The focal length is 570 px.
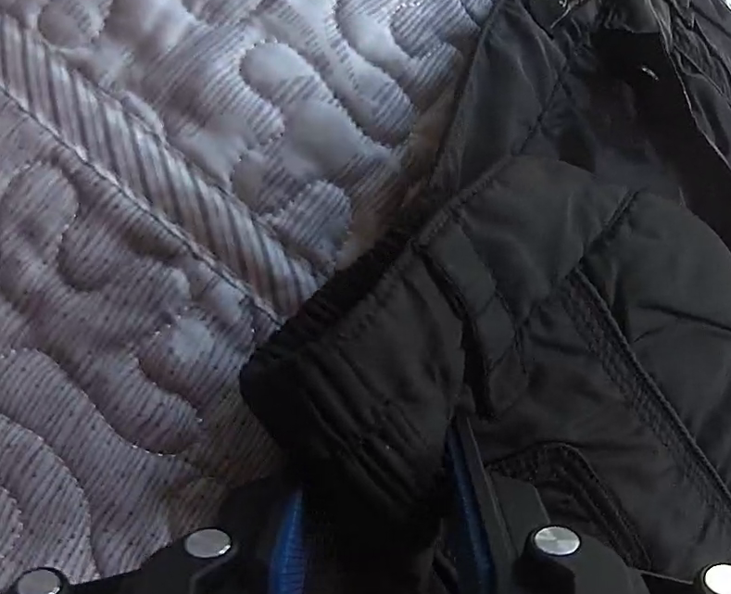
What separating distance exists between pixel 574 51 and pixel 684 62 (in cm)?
10.4

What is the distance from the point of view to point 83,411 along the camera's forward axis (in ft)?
0.357

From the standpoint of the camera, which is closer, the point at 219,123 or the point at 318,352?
the point at 318,352

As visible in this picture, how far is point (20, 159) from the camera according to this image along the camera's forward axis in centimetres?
10.9

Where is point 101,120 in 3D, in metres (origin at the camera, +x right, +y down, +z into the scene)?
(-0.062, -0.041, 0.118)

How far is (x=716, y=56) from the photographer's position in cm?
27.1

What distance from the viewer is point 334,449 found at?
0.099 meters

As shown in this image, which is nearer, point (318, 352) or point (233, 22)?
point (318, 352)

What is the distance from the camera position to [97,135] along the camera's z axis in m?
0.117

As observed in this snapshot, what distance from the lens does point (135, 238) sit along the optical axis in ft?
0.392

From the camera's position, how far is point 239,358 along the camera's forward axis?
12.6cm

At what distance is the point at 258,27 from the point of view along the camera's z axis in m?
0.134

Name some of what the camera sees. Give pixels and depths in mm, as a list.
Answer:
- grey quilted bedspread [29,103]: 111 mm

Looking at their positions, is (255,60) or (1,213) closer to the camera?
(1,213)

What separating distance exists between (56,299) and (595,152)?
0.174 meters

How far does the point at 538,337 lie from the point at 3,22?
0.161 metres

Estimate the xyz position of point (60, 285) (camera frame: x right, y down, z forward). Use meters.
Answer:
(-0.066, -0.002, 0.111)

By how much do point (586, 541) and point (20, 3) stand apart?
0.168 meters
